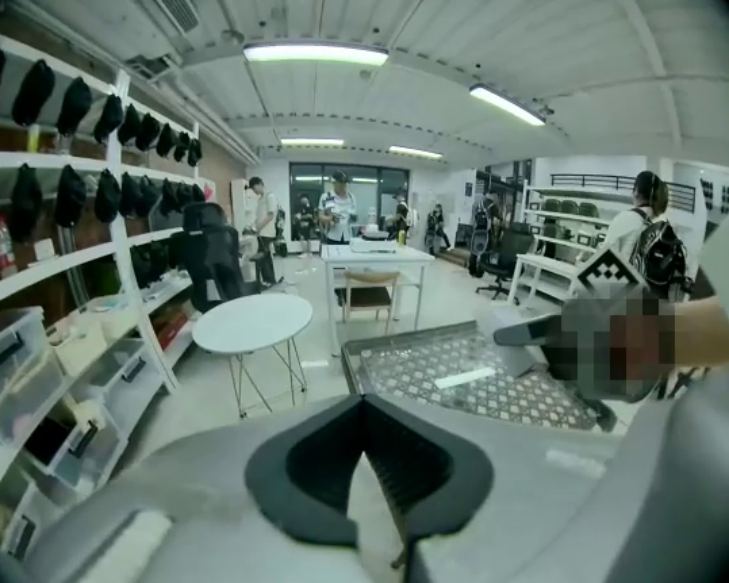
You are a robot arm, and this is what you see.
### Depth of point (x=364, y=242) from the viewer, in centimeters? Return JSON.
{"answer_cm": 147}

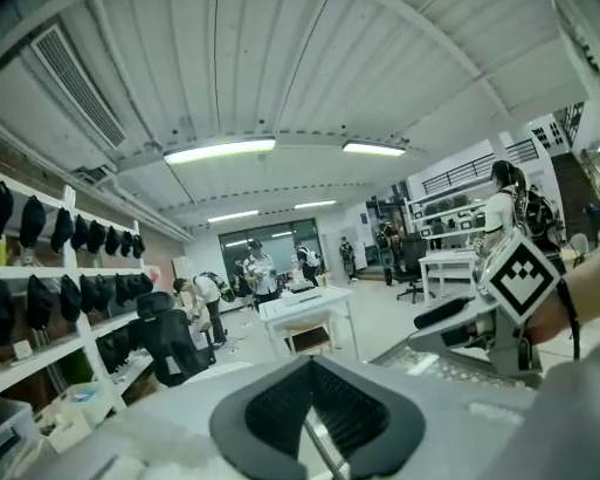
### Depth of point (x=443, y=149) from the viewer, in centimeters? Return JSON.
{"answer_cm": 297}

